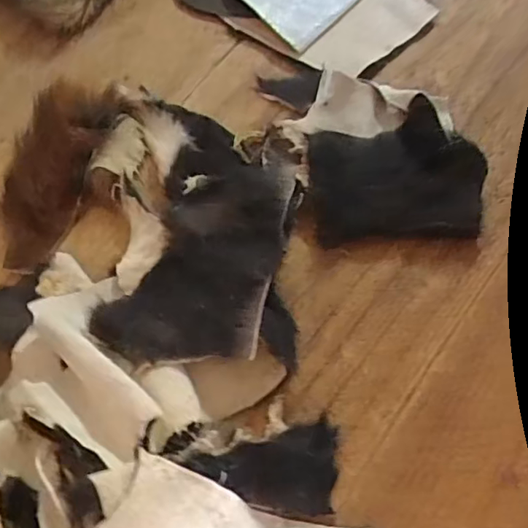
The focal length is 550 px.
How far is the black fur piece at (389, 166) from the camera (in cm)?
44.7
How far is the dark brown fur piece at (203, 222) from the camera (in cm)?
42.4
